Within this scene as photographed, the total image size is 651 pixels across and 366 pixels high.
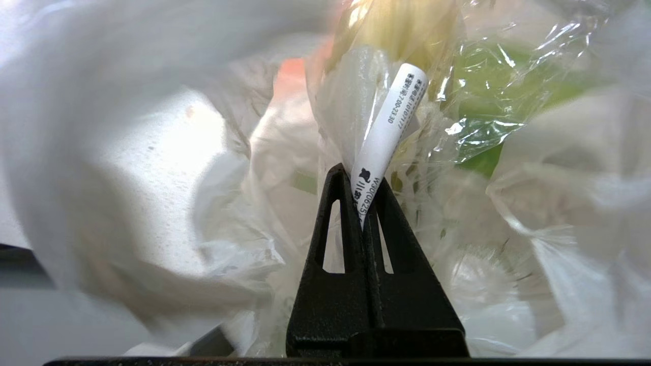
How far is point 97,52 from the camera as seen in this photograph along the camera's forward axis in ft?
1.672

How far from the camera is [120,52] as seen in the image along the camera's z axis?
513 millimetres

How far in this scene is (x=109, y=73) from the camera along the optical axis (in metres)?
0.515

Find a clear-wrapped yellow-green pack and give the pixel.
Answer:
(487, 96)

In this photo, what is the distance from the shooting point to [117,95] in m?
0.516

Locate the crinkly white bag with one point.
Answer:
(102, 126)

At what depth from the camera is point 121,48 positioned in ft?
1.683

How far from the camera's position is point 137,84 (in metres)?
0.516

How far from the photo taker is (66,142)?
49.8 centimetres

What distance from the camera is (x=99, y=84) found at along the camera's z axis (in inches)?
20.27
